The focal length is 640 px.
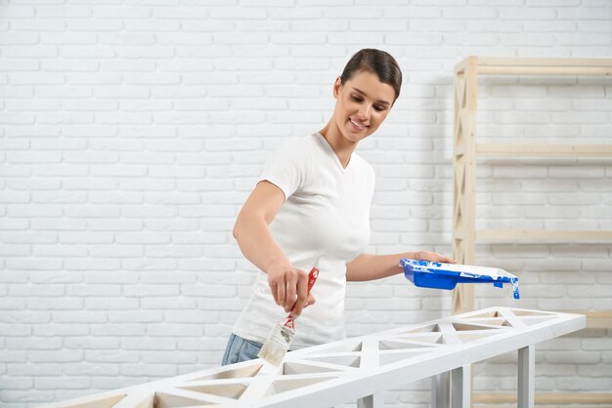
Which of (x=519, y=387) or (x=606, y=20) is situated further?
(x=606, y=20)

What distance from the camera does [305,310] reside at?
1.68 m

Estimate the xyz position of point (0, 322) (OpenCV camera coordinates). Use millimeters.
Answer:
(-1720, 669, 3629)

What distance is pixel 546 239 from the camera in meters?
3.59

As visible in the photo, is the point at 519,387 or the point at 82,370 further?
the point at 82,370

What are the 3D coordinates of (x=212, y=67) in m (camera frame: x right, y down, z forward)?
(-0.52, -0.76, 3.61)

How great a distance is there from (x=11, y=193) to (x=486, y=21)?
283cm

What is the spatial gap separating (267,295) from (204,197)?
79.3 inches

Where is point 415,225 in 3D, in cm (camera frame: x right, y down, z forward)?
(61, 12, 362)

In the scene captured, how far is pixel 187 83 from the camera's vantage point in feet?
11.9

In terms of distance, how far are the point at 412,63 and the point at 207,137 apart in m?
1.22

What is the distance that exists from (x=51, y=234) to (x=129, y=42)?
117 cm

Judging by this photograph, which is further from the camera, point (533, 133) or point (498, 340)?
point (533, 133)

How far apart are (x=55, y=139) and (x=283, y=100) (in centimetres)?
130

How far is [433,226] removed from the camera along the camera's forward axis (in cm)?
363

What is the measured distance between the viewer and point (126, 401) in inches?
45.8

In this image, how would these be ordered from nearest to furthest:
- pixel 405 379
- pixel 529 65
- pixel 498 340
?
1. pixel 405 379
2. pixel 498 340
3. pixel 529 65

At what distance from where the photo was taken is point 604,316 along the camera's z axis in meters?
3.35

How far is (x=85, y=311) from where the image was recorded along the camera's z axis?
3.62 meters

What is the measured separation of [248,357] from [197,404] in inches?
19.3

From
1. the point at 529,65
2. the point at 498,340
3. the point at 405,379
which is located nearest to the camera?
the point at 405,379

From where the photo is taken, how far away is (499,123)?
3631mm

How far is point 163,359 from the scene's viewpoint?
11.9ft
